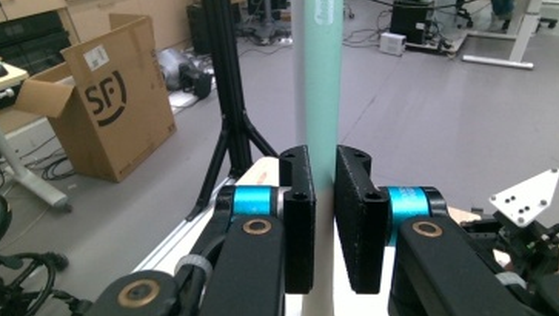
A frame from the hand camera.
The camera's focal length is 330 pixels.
Input: What is the distance between the camera and pixel [26, 227], in cm?
Output: 145 cm.
Input: Relative to the camera, is pixel [153, 199] nearer than pixel [502, 102]? (yes/no)
Output: Yes.
Input: Depth of pixel [180, 122] from the viewer, in cm?
Output: 212 cm.
Input: Judge whether pixel [26, 104] lies more than 280 cm away from the camera. (yes/no)
Output: No.
Input: Pixel [173, 205] or pixel [371, 204], farther from camera?
Output: Pixel [173, 205].
Input: Could you work out the distance between pixel [153, 199] and pixel [180, 122], in cm?
Output: 71 cm.
